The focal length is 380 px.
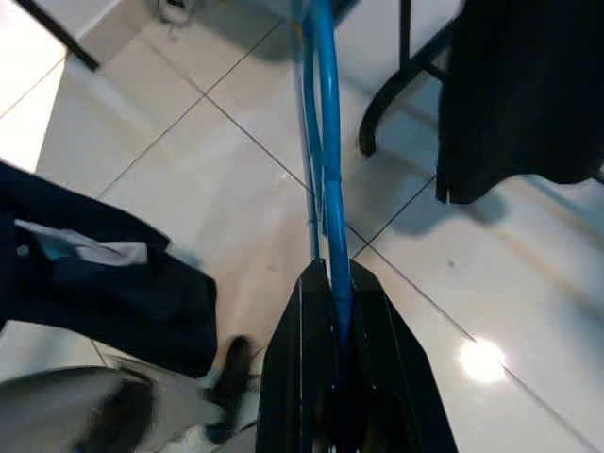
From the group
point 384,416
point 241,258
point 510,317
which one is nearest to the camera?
point 384,416

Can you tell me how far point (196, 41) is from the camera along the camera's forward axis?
1.079 m

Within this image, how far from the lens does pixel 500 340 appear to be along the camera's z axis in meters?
0.647

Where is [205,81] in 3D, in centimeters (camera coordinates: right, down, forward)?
(-26.0, -37.6, 102.1)

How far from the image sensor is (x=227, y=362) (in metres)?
0.719

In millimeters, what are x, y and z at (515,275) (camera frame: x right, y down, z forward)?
(376, 93, 672)

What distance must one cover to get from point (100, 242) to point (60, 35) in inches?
34.16

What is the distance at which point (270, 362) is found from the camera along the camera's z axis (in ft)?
0.230

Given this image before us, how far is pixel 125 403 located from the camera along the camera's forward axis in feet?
1.168

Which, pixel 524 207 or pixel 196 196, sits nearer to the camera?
pixel 524 207

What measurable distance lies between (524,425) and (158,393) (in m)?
0.555

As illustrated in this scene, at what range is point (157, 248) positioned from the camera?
0.553 meters

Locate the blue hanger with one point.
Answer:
[325,142]

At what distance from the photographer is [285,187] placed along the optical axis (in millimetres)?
860

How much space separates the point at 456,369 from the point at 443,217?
27.6 centimetres

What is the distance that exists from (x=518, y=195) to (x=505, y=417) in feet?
1.263

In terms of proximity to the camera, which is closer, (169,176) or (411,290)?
(411,290)

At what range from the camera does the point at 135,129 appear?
3.387ft
